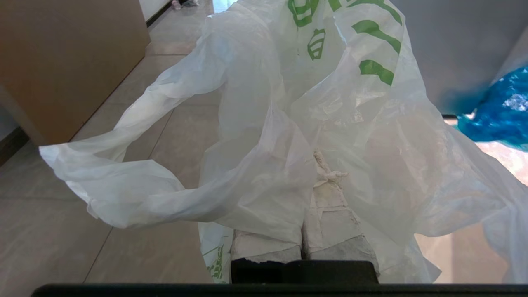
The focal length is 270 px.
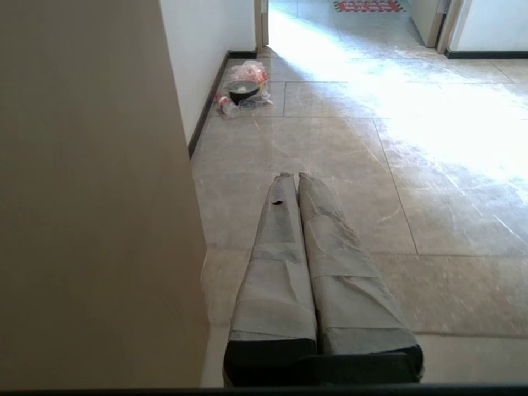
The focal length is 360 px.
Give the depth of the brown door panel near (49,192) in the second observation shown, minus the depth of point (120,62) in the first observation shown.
-4.2 feet

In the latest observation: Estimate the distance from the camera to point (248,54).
7.4 feet

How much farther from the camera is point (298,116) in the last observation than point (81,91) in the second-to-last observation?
1.4 feet

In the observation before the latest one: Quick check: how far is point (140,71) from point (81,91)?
1.6 feet

